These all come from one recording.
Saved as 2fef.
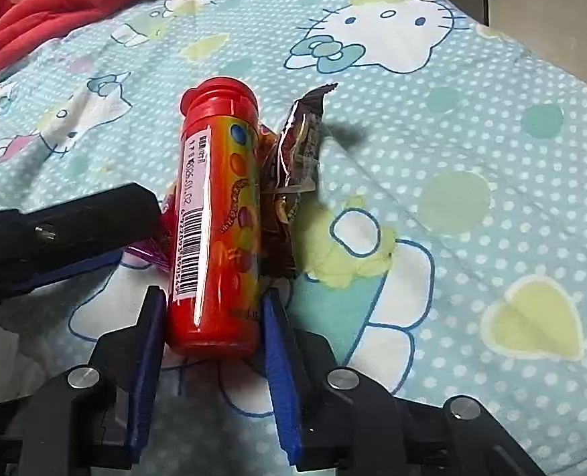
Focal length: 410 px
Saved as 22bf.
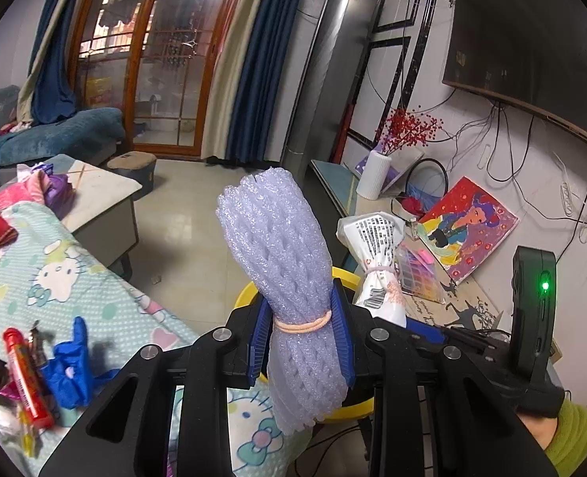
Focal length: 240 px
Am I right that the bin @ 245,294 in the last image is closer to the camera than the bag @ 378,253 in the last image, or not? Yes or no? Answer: No.
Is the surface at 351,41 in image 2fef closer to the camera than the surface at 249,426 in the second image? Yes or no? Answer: No.
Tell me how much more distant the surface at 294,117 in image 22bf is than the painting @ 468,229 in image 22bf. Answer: Roughly 37.0 inches.
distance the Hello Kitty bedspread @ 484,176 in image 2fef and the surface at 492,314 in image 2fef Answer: Roughly 2.1 inches.
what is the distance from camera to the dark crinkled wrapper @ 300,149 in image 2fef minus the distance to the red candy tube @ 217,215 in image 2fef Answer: Roughly 1.3 inches.
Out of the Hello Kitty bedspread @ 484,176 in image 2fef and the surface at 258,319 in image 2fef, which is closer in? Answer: The surface at 258,319 in image 2fef.
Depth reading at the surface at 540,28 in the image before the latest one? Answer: Roughly 40.6 inches.
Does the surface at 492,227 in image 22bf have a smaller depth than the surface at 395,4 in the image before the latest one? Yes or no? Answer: No.
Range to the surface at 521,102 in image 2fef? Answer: Roughly 6.0 inches.
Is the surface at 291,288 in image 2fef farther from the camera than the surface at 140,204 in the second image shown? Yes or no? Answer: No.
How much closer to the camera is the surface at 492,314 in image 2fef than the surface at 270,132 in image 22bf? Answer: 71.6 inches.
